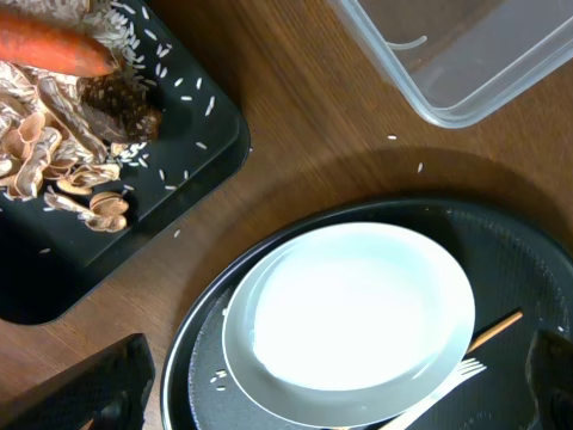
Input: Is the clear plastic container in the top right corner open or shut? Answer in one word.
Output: Open
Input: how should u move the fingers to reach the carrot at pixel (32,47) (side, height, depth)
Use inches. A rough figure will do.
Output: 6 in left, 3 in up, 5 in forward
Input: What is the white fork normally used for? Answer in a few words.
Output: Picking up and eating food
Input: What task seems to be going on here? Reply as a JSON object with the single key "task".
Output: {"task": "sorting food scraps and tableware into separate trays"}
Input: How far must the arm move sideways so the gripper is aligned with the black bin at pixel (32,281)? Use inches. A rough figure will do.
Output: 8 in left
